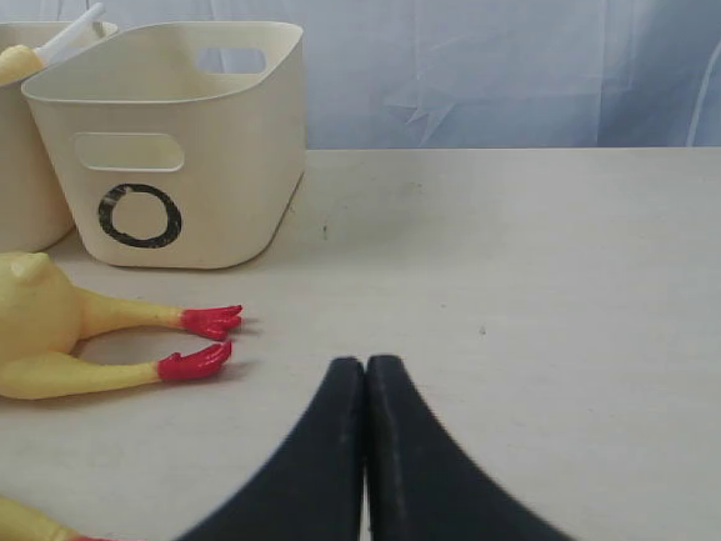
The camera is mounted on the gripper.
Query: If I'm looking through this camera, how far away is the spot at (x=636, y=56)? I need it in inches.
Result: It's 27.6in away.
Query: How far would I have to move to get from the spot at (x=652, y=344) to the spot at (x=681, y=0) in a straight line? I need it in inches.
Result: Somewhere around 18.0in.
Query: Camera distance of the spot at (x=504, y=115)? I need it in inches.
Result: The depth is 29.8in.
Query: How far away does the spot at (x=681, y=0) sit from the point where this was shot? I need it in inches.
Result: That's 26.0in.
Query: the depth at the spot at (x=339, y=482)? I need it in inches.
Result: The camera is 3.0in from the spot at (x=339, y=482).
Query: Find the depth of the spot at (x=652, y=344). I need it in inches.
Result: 16.0in, roughly.
Query: Compute the depth of the spot at (x=25, y=390) in camera coordinates. I need it in inches.
Result: I'd say 14.4in.
